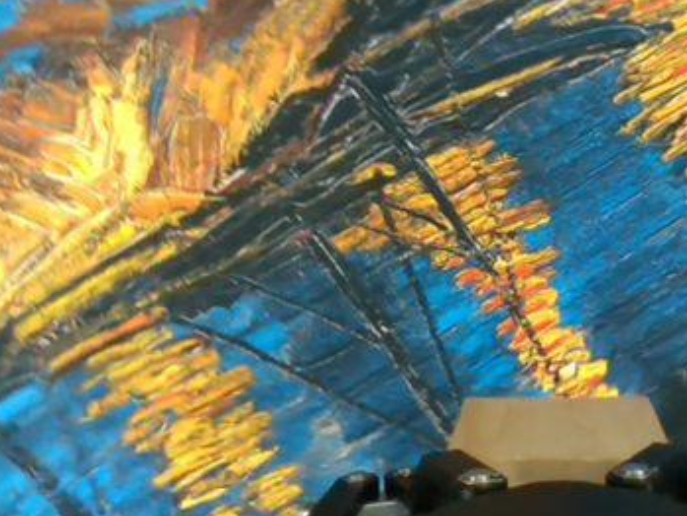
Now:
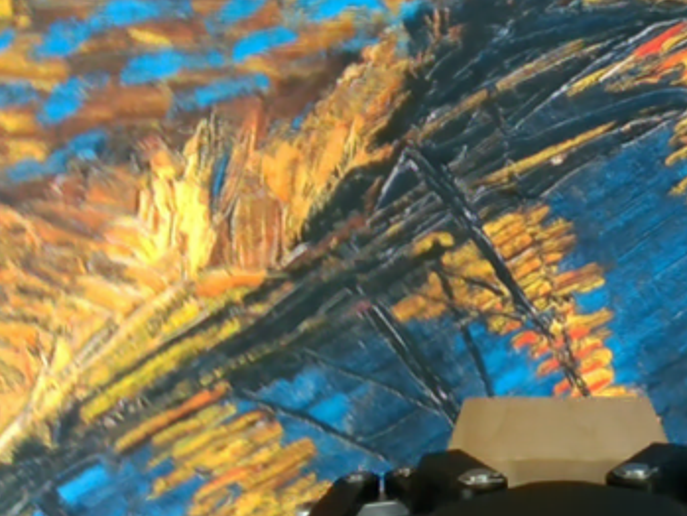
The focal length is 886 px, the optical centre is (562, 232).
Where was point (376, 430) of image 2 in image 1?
[315, 360]
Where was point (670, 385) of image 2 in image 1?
[616, 328]
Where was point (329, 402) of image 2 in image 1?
[266, 331]
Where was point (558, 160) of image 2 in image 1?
[502, 93]
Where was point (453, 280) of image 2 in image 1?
[395, 212]
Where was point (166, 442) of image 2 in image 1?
[100, 364]
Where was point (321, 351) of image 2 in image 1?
[260, 279]
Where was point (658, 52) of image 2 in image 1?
out of view
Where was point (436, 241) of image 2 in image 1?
[377, 171]
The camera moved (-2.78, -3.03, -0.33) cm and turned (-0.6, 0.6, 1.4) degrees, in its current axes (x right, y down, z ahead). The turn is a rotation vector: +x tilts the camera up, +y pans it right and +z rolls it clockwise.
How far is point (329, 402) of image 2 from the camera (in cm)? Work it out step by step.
In image 1: (266, 331)
Lens distortion: small
Corrected for the turn = (266, 331) rotated by (0.6, -0.6, -1.4) degrees = (258, 329)
Parallax in y = 329 - 402 = -73 px
Pixels from centre = 329 - 232 = 97 px
Depth = (focal length · move down - pixels from centre · move ahead) / parallax = (886 · (-3.03) - 97 · (-0.33)) / (-73) = (-2684.58 - (-32.01)) / (-73) = -2652.57 / (-73) = 36.3 cm
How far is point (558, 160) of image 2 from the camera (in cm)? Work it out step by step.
In image 1: (502, 93)
Lens distortion: small
Corrected for the turn = (502, 93) rotated by (0.6, -0.6, -1.4) degrees = (489, 85)
Parallax in y = 85 - 160 = -75 px
Pixels from centre = 85 - 232 = -147 px
Depth = (focal length · move down - pixels from centre · move ahead) / parallax = (886 · (-3.03) - (-147) · (-0.33)) / (-75) = (-2684.58 - 48.51) / (-75) = -2733.09 / (-75) = 36.4 cm
